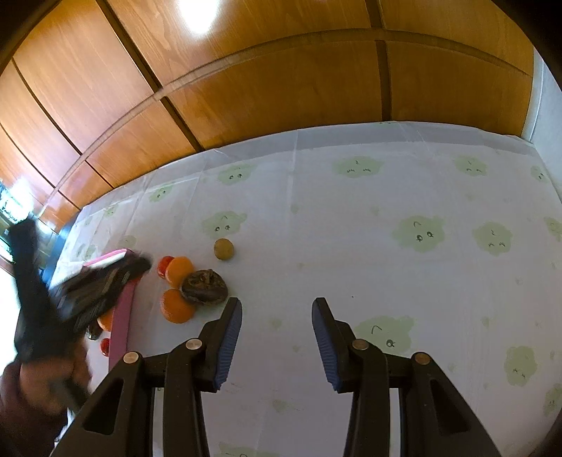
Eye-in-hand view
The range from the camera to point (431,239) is 18 centimeters.
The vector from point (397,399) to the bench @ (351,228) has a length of 17 centimeters.
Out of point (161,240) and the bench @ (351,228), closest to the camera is the bench @ (351,228).
